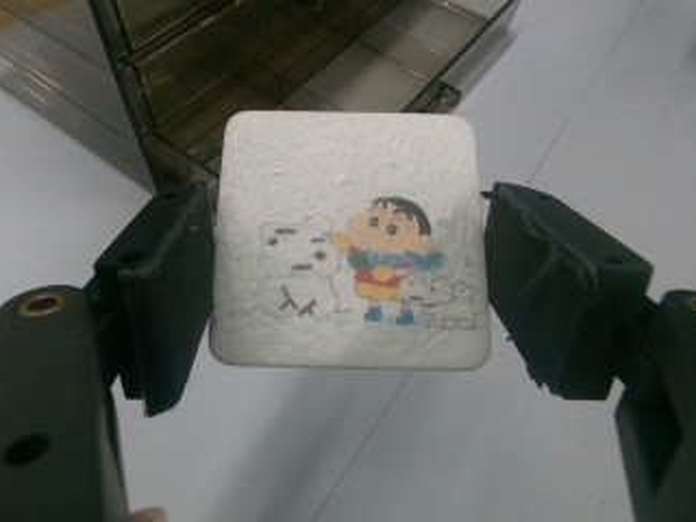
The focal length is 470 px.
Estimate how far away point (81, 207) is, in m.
0.214
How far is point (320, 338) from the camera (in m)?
0.089
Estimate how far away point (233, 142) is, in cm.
10.1
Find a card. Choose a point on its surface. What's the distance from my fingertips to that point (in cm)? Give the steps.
Where the fingertips would meet: pixel (338, 240), depth ≈ 10.8 cm
Card: pixel (351, 277), depth ≈ 9.3 cm
Ahead = object depth − fingertip depth = 9.3 − 10.8 = -1.5 cm
Right of the fingertips ≈ 0.2 cm
Down from the fingertips ≈ 0.8 cm
Distance = √(ahead² + right² + down²) = √((-1.5)² + 0.2² + 0.8²) = 1.7 cm
